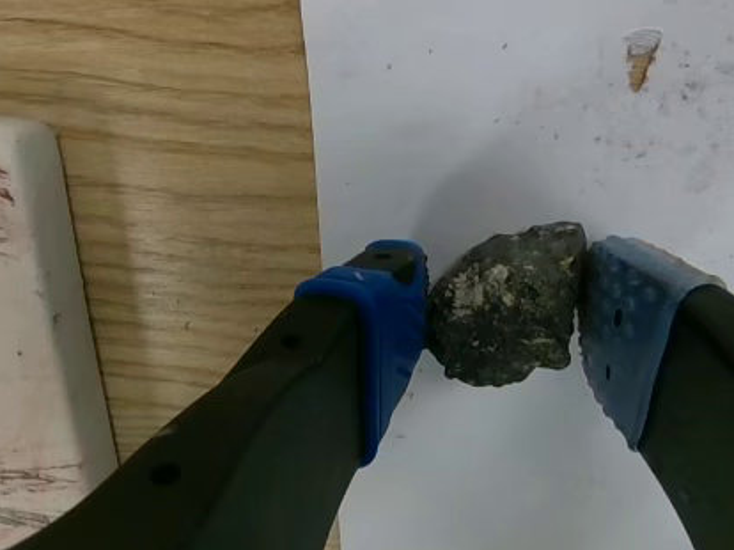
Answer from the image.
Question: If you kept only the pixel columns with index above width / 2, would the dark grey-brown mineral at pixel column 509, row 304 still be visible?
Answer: yes

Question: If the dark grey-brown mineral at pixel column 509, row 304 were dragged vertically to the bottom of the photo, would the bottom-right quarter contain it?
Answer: yes

